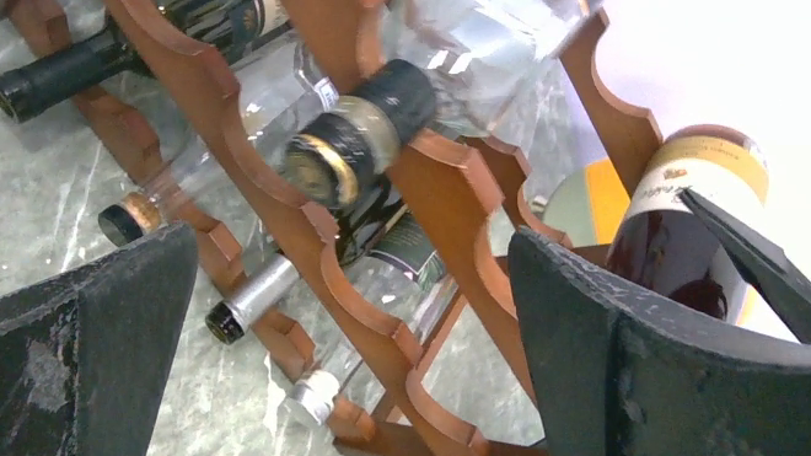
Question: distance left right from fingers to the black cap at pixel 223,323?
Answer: 96 mm to the left

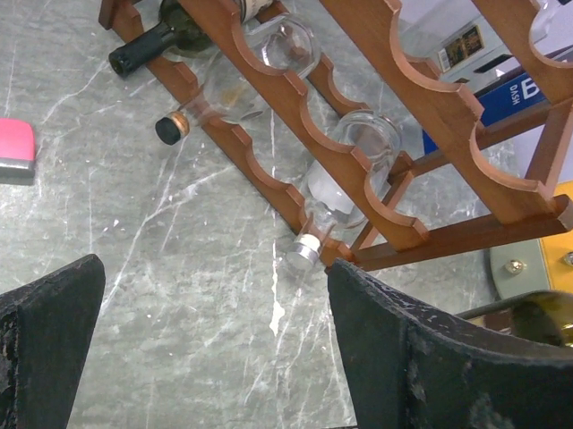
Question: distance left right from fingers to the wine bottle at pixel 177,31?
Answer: 58 mm to the left

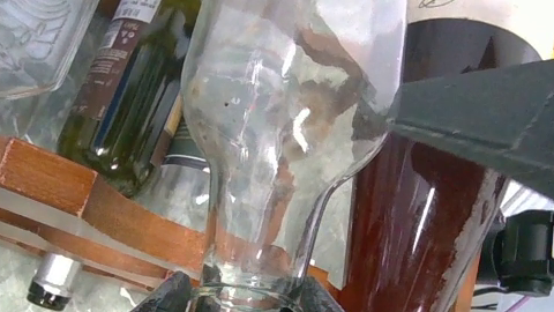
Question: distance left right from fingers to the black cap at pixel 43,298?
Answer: 150 mm to the left

